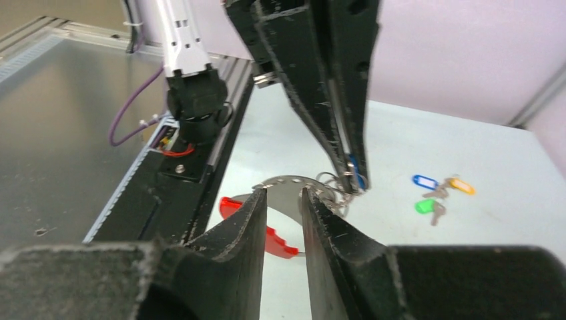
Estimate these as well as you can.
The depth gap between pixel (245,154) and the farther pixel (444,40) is 11.6 cm.
